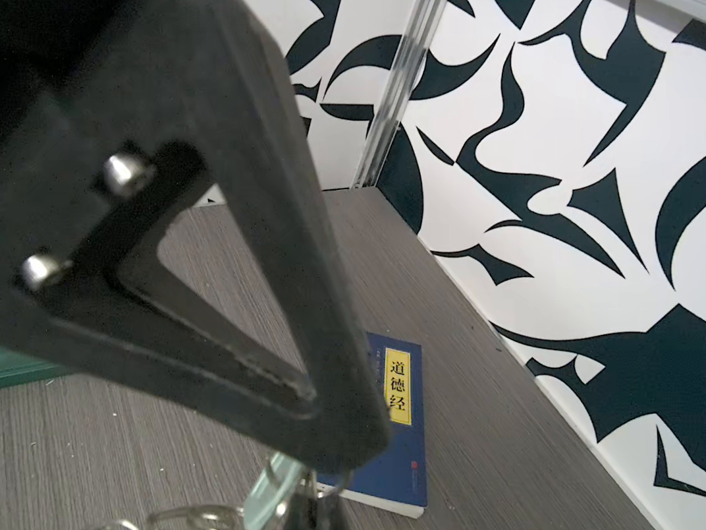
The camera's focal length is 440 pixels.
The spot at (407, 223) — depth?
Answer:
81.0 cm.
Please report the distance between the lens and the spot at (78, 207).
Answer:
6.1 cm.
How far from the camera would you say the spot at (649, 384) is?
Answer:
53.3 cm.
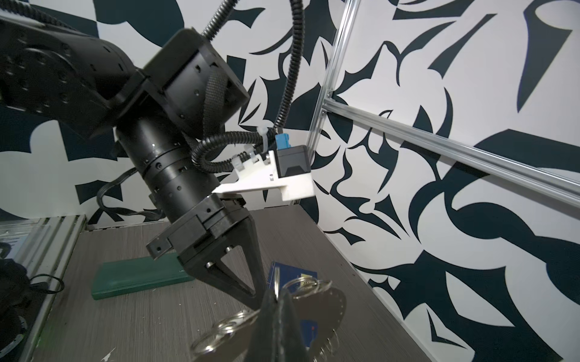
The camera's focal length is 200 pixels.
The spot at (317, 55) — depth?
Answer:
67.6 cm.
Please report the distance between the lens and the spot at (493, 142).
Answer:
38.7 cm.
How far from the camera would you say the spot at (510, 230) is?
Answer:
37.5 cm.
